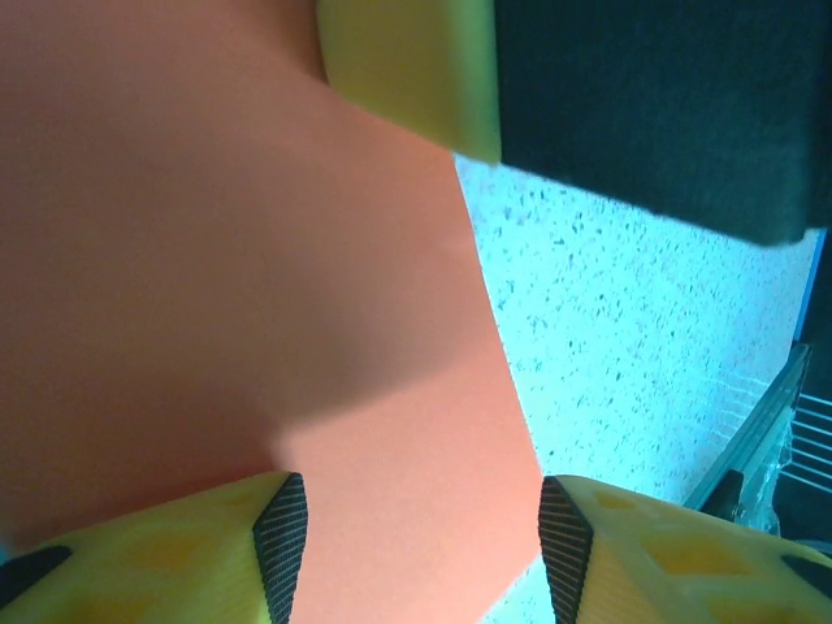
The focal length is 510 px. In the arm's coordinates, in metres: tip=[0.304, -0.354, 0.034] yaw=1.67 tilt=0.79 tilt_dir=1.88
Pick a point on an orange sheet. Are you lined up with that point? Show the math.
Orange sheet: pixel (241, 282)
Where the gripper would land, going straight down: (347, 446)
Error right in the picture ≈ -0.020 m
Error up in the picture ≈ 0.041 m
Picture right, in the arm's axes = (cos(yaw), sin(yaw)) = (cos(1.67), sin(1.67)) = (-0.099, 0.995)
Picture up, in the arm's axes = (-sin(yaw), cos(yaw)) = (-0.995, -0.099)
Move = error right × picture right + error up × picture up = -0.020 × (-0.099, 0.995) + 0.041 × (-0.995, -0.099) = (-0.039, -0.024) m
New position = tip + move = (0.304, -0.354) + (-0.039, -0.024) = (0.265, -0.378) m
Length of the move = √((-0.039)² + (-0.024)²) = 0.046 m
Lined up (within 0.02 m)? 0.046 ≥ 0.02, so no
